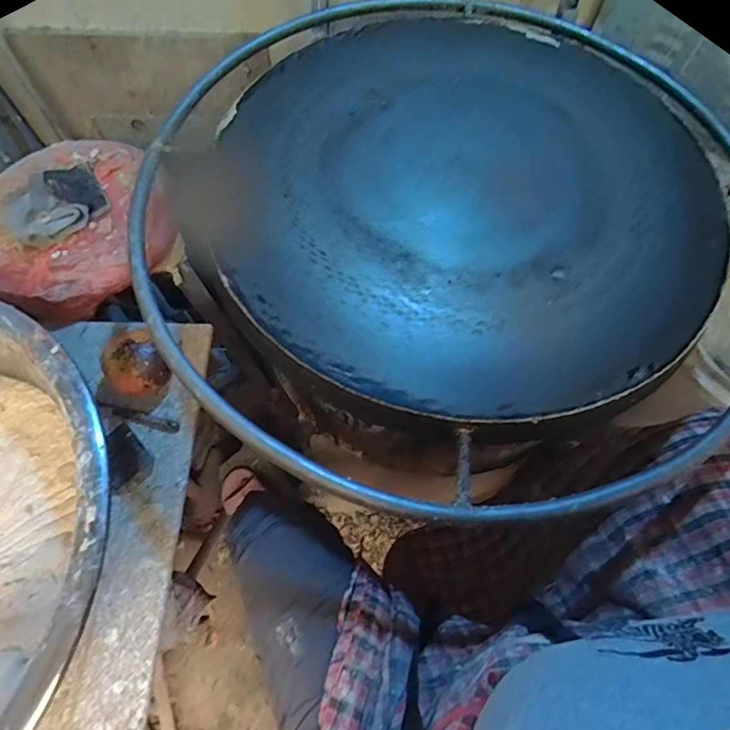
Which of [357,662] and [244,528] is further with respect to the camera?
[244,528]

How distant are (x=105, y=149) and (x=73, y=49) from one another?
0.368 m

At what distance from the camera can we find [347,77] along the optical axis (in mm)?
675

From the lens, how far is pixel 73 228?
727 millimetres

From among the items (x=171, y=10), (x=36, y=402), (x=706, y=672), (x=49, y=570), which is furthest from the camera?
(x=171, y=10)

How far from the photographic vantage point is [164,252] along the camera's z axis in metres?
0.831

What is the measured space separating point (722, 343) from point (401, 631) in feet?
2.214

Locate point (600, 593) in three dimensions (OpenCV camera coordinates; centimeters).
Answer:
(25.5, 24.7, 53.3)

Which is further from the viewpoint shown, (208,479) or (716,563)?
(208,479)

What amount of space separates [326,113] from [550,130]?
0.344 m

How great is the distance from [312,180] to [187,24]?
0.627 m

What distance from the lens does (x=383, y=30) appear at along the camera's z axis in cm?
74.5

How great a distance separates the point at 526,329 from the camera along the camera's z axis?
1.693 feet

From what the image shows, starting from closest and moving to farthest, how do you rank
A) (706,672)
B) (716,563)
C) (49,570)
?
1. (706,672)
2. (716,563)
3. (49,570)

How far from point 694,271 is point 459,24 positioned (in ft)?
1.835

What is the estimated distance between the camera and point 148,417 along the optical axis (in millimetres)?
683

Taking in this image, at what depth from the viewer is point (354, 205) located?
1.882 feet

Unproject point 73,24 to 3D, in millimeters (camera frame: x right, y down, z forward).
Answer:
(-575, -672, 939)

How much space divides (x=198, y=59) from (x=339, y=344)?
84.4cm

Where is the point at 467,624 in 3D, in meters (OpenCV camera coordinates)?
(0.116, 0.291, 0.557)

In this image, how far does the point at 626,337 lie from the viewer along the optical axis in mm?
517

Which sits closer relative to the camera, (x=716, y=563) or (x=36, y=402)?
(x=716, y=563)

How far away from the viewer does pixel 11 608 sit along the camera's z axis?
0.522m
